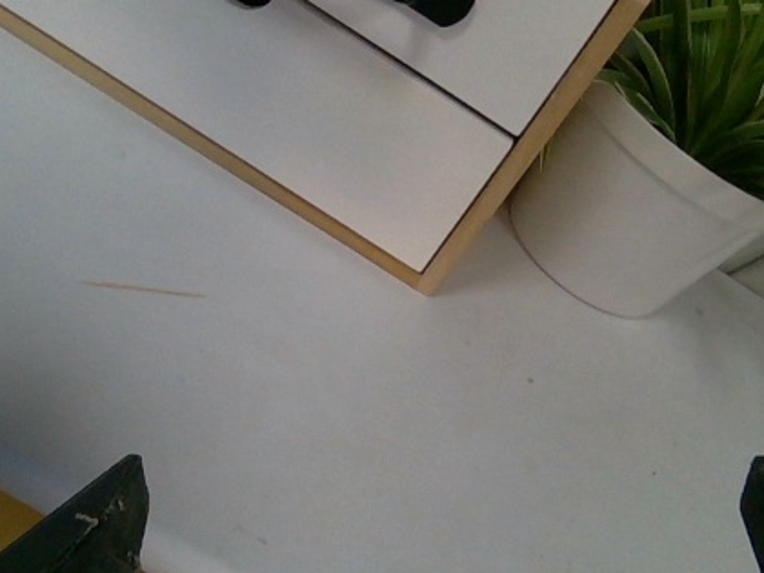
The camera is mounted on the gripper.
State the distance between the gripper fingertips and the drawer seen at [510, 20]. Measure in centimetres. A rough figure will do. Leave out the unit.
28
